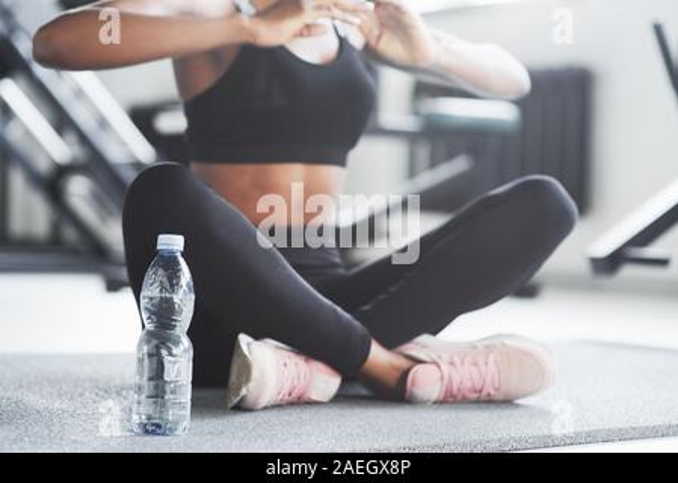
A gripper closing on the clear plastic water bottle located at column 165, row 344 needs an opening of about 0.07 metres.
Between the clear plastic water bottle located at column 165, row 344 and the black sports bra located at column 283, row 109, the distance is 0.41 metres.
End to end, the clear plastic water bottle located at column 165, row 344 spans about 0.25 metres.
